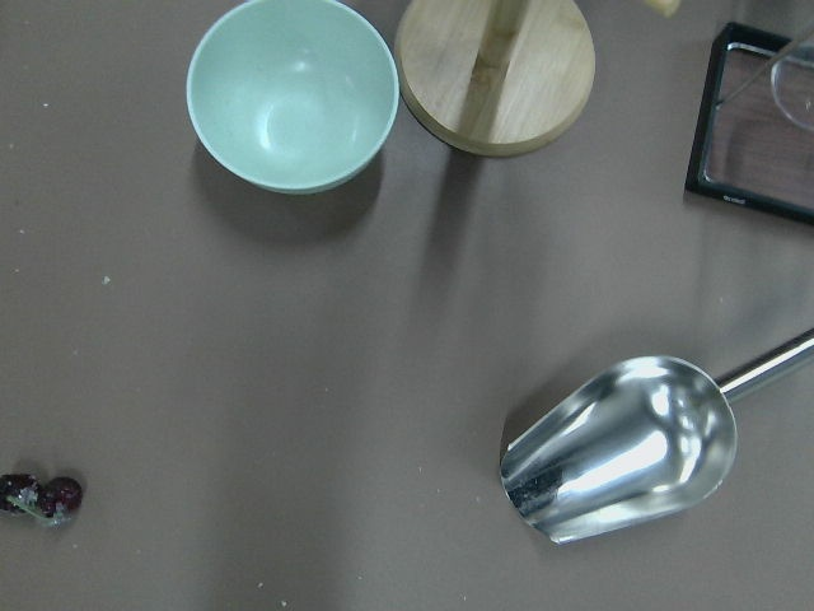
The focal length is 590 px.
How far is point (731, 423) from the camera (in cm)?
37.1
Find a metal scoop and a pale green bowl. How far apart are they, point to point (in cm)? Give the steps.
Metal scoop: pixel (640, 444), depth: about 38.5 cm
Pale green bowl: pixel (293, 82), depth: about 41.7 cm
Offset in the image plane: about 34.2 cm
Depth offset = 41.7 - 38.5 = 3.2 cm
Total distance = sqrt(offset in the image plane^2 + depth offset^2) = sqrt(34.2^2 + 3.2^2) = 34.3 cm
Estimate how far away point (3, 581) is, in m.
0.371
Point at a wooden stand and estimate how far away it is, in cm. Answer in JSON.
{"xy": [496, 73], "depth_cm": 42.9}
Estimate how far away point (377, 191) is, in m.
0.425
